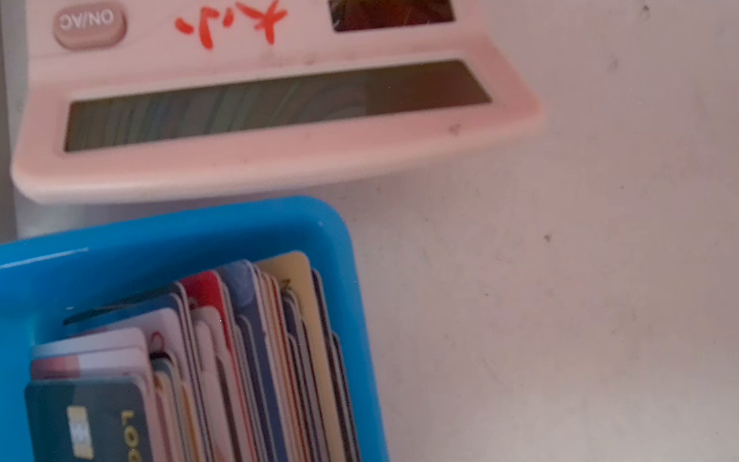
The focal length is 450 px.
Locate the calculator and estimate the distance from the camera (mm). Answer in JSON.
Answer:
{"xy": [252, 85], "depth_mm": 107}

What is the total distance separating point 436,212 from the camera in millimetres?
152

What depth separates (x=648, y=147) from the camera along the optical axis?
178mm

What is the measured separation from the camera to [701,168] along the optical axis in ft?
0.60

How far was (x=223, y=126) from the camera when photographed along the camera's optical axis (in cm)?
9.7

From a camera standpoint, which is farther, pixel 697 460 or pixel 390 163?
pixel 697 460

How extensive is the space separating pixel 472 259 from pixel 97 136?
0.11 m

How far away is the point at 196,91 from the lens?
10.3 cm

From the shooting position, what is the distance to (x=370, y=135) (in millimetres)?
103

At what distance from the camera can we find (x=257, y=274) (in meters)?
0.09

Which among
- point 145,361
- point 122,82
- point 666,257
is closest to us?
point 145,361

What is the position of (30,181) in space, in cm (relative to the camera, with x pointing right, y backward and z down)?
(-6.8, -7.9, -1.0)

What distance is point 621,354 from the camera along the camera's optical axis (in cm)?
16.4

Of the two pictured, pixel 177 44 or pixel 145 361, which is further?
pixel 177 44

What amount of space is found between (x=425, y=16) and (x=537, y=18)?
0.06 meters

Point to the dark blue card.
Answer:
(92, 450)

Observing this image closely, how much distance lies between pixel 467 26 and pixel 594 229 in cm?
7.7

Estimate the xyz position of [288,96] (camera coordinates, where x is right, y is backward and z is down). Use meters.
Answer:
(-0.020, -0.106, -0.029)

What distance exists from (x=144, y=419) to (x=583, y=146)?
15.5 cm
